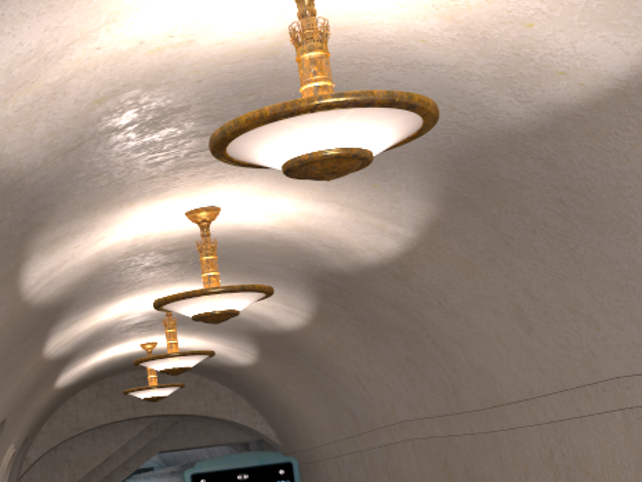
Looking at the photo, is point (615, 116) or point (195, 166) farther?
point (195, 166)

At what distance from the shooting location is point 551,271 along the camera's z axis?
29.3 ft

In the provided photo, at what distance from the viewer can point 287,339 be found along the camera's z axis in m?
16.6

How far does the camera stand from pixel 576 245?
27.3 feet

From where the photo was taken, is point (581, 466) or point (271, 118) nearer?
point (271, 118)

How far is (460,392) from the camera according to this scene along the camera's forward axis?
41.0 ft

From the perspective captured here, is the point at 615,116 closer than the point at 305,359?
Yes

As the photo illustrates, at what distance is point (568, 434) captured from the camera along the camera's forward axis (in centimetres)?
1032

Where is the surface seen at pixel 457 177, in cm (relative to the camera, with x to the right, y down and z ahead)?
(91, -42, 844)

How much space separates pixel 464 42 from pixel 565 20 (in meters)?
0.63

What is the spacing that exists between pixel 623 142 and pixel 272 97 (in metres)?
2.01

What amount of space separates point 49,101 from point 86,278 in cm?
567

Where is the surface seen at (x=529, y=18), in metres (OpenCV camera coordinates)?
(0.98, -1.05, 6.03)

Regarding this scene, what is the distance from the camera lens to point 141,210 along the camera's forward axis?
957cm

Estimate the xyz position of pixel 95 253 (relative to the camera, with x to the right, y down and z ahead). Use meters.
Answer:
(-1.94, 0.10, 10.45)

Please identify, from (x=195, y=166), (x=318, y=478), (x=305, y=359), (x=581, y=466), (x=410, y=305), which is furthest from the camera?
(x=318, y=478)

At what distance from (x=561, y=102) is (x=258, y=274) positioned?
267 inches

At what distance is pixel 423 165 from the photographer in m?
8.46

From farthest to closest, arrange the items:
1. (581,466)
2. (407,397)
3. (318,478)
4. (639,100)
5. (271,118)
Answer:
1. (318,478)
2. (407,397)
3. (581,466)
4. (639,100)
5. (271,118)

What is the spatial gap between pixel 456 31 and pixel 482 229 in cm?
302

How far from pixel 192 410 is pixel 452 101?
1767 cm

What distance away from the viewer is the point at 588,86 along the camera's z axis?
6508 millimetres

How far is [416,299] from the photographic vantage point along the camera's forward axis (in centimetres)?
1157
